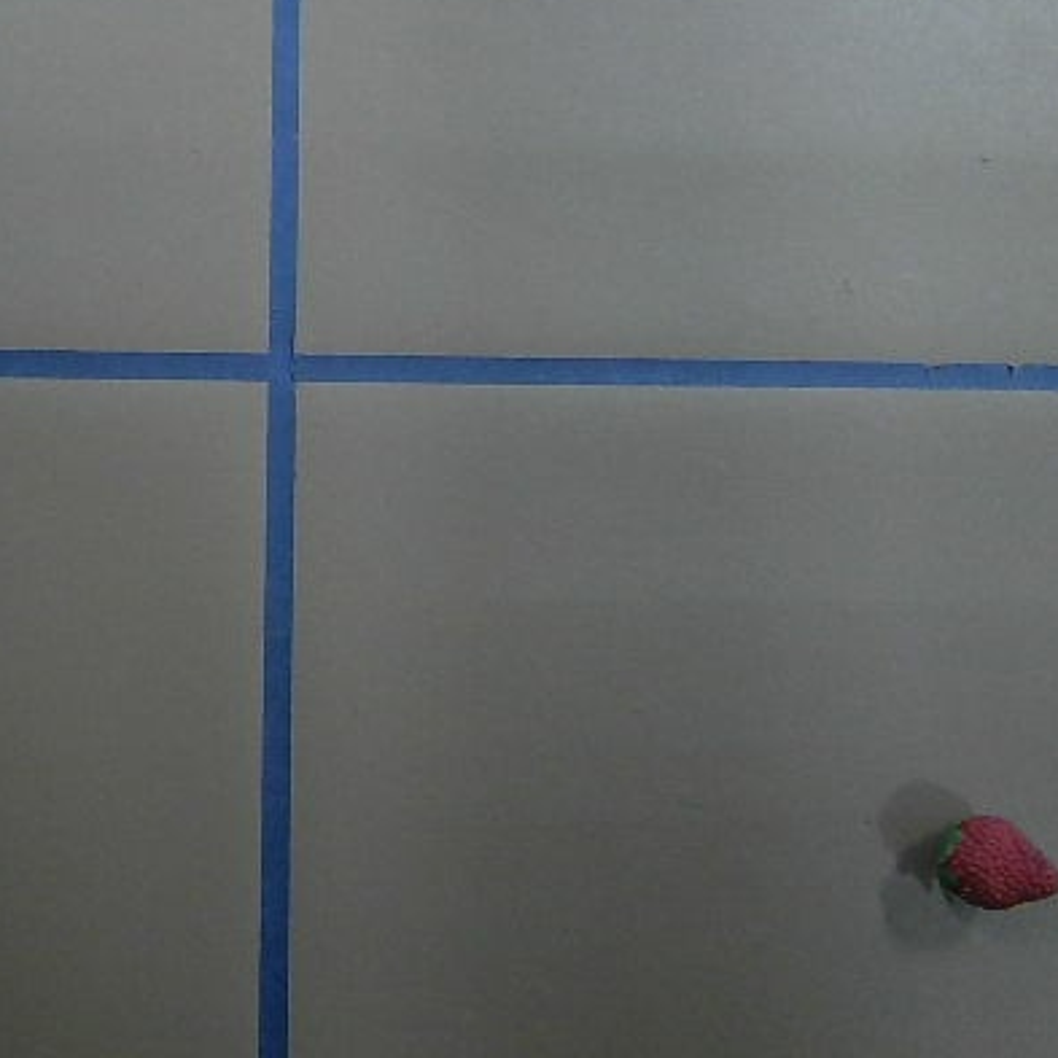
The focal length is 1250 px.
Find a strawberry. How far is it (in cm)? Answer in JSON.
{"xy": [989, 862], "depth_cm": 41.1}
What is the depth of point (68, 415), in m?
0.440
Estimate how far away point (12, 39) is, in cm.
45.2
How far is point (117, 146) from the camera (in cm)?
45.0
